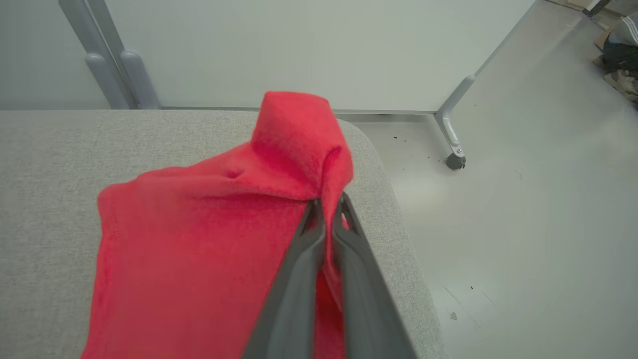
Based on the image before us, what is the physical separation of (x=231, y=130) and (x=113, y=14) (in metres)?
0.331

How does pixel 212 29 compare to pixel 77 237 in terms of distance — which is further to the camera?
pixel 212 29

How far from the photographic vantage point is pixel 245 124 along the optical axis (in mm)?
324

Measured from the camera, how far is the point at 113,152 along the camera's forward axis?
25.0cm

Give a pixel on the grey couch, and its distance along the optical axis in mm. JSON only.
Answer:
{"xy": [45, 200], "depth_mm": 208}

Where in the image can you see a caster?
(454, 161)

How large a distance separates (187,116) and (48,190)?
0.154 meters

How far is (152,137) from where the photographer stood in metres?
0.273

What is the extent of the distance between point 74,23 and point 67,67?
0.332ft

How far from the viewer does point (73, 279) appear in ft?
0.610

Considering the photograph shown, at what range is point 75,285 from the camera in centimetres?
18.4

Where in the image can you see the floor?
(523,225)

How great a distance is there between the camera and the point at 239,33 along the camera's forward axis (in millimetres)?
462

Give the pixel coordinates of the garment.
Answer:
[199, 239]

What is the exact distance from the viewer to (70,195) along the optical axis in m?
0.216

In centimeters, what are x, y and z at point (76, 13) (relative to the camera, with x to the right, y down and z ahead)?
(-39.9, -27.1, 37.3)

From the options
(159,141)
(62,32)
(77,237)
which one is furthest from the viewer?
(62,32)

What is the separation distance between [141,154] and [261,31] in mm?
340

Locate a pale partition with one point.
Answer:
(299,45)

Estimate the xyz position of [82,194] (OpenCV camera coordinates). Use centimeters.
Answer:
(-22.0, 1.6, 21.9)

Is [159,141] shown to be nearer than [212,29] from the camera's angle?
Yes

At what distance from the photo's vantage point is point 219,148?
28.8 cm
